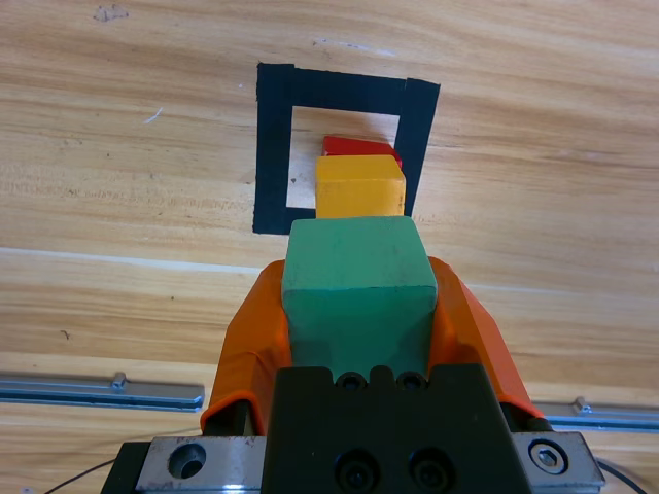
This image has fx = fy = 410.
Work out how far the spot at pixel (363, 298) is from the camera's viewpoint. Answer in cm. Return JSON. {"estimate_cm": 10.9}
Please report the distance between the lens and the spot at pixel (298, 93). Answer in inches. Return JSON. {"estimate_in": 9.0}
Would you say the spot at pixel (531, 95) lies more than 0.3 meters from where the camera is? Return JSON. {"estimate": false}
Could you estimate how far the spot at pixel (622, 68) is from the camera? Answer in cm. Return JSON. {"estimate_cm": 22.8}
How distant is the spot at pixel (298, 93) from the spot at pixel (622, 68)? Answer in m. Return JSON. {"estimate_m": 0.185}
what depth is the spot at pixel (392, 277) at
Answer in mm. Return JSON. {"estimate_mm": 111}
